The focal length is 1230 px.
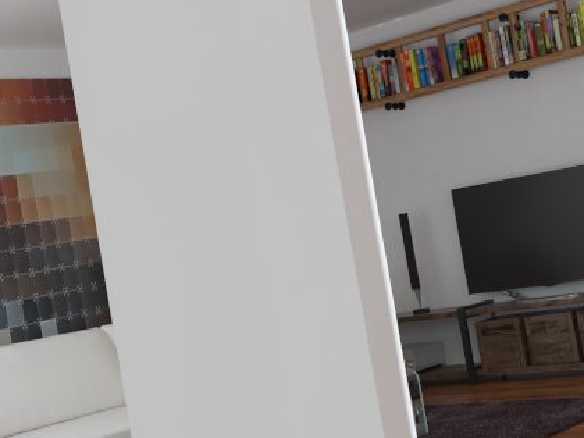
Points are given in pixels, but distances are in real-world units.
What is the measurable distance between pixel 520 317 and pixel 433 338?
38.4 inches

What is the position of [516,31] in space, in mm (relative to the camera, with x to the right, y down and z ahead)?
(1405, -1174, 7680)

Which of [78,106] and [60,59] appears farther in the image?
[60,59]

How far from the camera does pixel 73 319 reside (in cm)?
733

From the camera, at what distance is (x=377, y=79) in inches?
332

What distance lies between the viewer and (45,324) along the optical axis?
7181mm

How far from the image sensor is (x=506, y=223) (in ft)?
25.7

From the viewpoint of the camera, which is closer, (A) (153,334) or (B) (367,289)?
(B) (367,289)

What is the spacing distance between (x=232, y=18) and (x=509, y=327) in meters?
5.39

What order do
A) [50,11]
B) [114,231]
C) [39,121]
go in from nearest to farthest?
[114,231], [50,11], [39,121]

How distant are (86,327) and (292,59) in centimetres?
507

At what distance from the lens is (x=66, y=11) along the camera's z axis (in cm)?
305

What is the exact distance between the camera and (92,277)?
748 cm

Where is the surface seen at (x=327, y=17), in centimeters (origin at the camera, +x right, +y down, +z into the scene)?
(7, -42, 256)

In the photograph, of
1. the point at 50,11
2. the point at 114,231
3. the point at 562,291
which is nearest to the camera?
the point at 114,231

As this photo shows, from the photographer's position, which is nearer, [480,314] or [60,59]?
[60,59]

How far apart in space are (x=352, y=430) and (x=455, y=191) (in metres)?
5.63

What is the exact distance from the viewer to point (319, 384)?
2609 mm

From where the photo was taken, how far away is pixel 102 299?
296 inches

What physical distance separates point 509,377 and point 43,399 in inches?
129

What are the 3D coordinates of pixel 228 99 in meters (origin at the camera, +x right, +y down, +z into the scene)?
(-0.14, -0.26, 2.70)

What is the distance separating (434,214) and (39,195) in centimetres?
272

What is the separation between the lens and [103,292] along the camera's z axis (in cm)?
753
